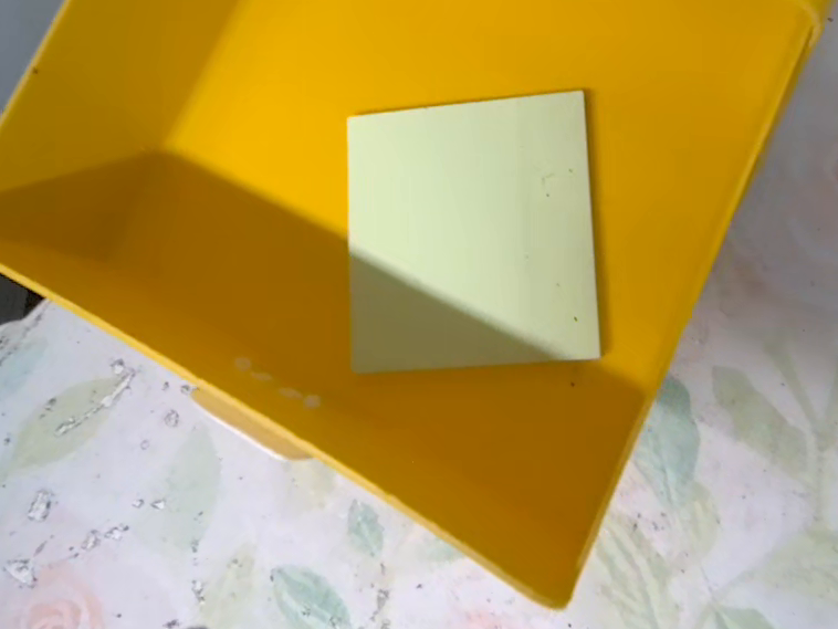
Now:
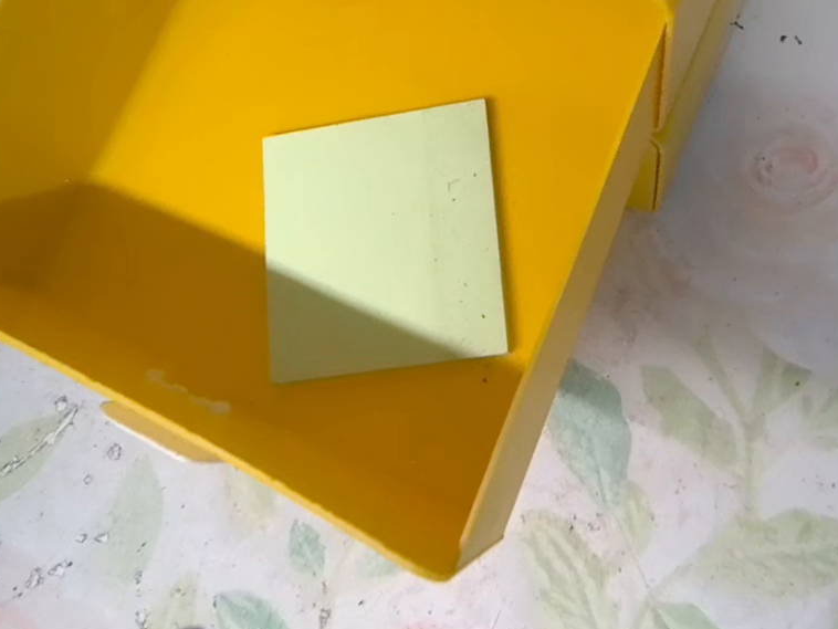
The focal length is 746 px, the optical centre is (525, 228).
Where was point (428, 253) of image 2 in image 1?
[518, 250]
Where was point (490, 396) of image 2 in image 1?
[583, 403]
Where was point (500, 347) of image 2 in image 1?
[592, 352]
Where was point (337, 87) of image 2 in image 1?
[425, 69]
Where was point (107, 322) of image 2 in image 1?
[182, 298]
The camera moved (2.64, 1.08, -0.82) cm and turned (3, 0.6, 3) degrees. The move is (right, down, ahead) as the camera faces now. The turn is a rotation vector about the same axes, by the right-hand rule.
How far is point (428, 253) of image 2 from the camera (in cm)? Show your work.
In image 1: (518, 250)
Lens distortion: small
With the camera's turn undone = (518, 250) rotated by (-3, -0.6, -3) degrees = (512, 290)
Disparity in x = 512 - 428 = 84 px
Pixels from centre = 512 - 525 = -13 px
Depth = (focal length · move right - pixels from centre · move ahead) / disparity = (746 · 2.64 - (-13) · (-0.82)) / 84 = (1969.44 - 10.66) / 84 = 1958.78 / 84 = 23.3 cm
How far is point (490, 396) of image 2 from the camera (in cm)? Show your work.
In image 1: (583, 403)
Lens distortion: small, but non-square pixels can throw off triangulation
Depth ≈ 22.4 cm
